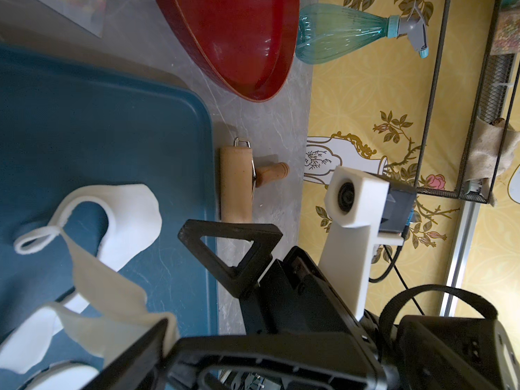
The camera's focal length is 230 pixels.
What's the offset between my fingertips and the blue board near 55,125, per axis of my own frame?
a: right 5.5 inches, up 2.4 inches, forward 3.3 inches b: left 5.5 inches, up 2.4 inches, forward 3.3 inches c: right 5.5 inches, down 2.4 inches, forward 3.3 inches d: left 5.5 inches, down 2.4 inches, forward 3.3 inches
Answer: b
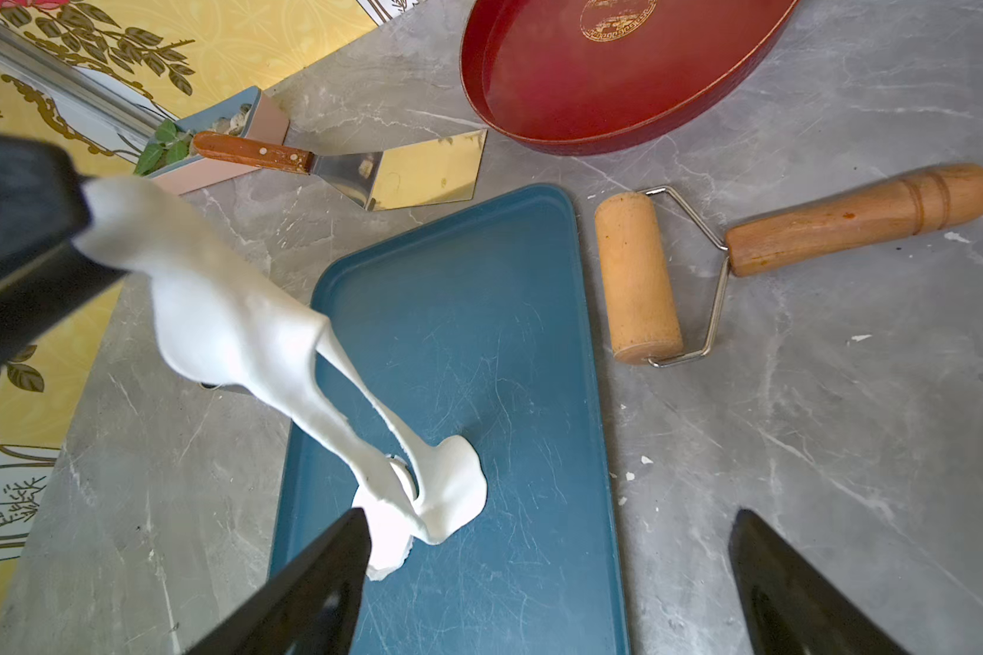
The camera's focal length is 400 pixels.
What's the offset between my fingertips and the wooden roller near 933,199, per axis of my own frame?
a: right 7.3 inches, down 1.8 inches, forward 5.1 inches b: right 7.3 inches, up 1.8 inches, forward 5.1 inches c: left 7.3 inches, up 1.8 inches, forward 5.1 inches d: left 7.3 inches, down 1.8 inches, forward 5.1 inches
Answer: b
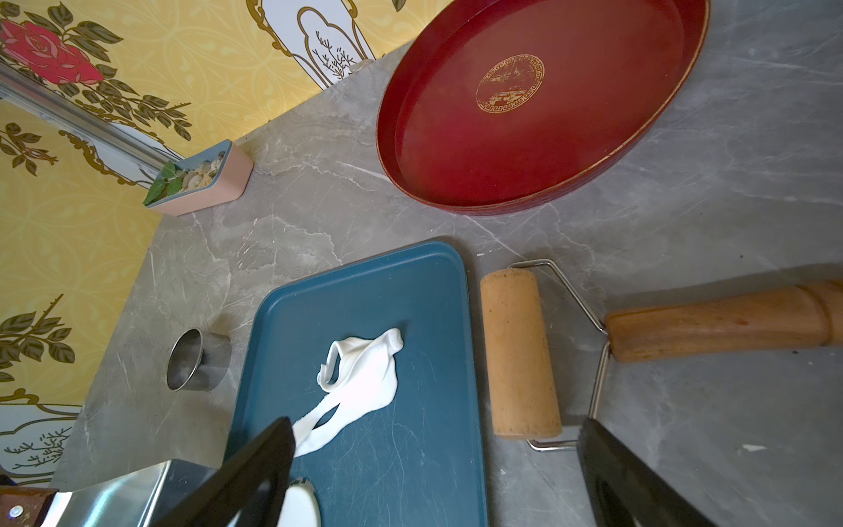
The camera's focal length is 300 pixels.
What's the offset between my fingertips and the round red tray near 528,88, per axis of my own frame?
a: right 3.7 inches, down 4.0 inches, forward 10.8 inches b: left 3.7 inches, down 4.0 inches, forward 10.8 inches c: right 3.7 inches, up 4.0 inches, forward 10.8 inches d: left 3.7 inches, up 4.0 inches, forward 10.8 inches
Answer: c
